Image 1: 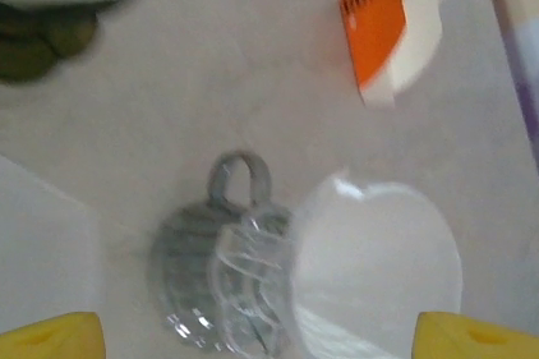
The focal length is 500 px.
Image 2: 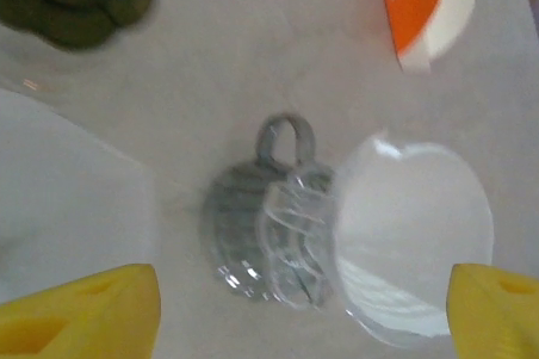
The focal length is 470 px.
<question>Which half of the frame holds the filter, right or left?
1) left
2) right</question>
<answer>2) right</answer>
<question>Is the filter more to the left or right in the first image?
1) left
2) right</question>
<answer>2) right</answer>
